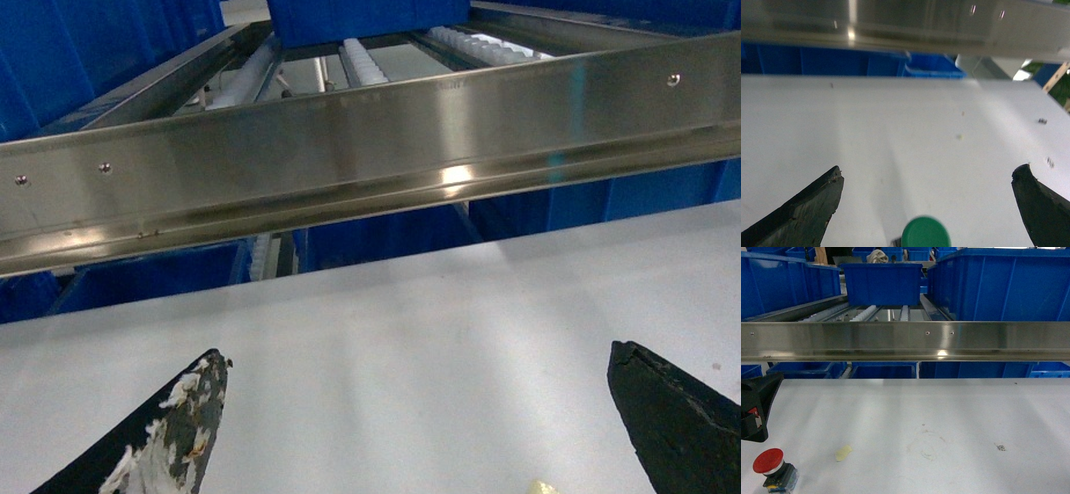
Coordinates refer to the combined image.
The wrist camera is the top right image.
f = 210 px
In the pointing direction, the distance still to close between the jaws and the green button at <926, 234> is 22 mm.
